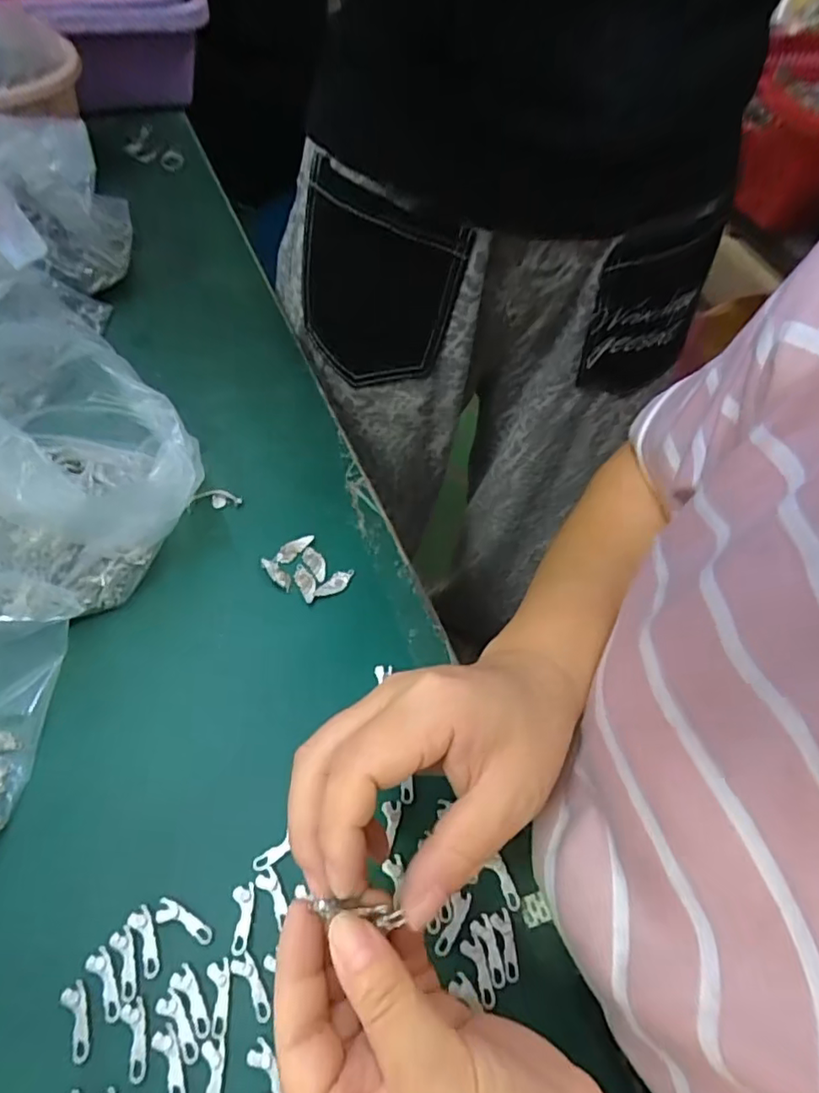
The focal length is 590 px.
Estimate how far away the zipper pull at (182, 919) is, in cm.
26.4
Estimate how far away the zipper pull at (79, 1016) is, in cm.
24.4
